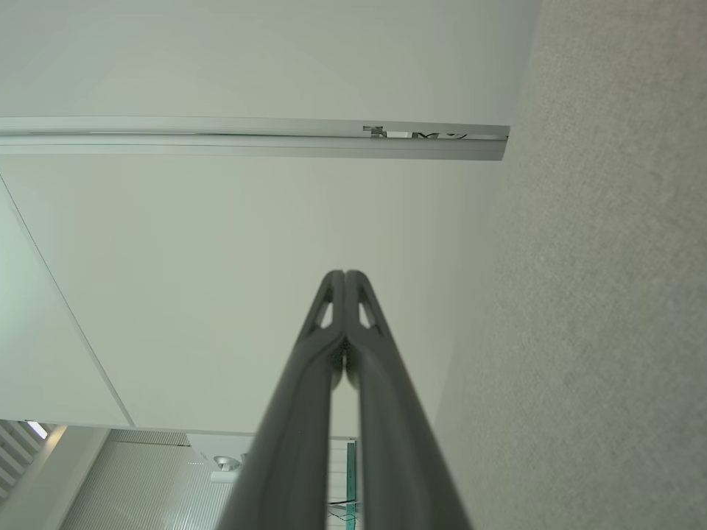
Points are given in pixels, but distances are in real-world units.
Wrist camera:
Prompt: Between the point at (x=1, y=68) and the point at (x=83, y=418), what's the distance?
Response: About 1079 millimeters

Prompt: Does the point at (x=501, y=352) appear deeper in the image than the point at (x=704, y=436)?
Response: Yes

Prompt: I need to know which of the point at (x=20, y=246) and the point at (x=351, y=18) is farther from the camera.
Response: The point at (x=20, y=246)

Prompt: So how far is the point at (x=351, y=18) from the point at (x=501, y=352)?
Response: About 514 millimeters

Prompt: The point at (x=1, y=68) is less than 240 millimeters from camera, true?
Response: No

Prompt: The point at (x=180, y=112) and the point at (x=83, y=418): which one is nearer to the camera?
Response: The point at (x=180, y=112)

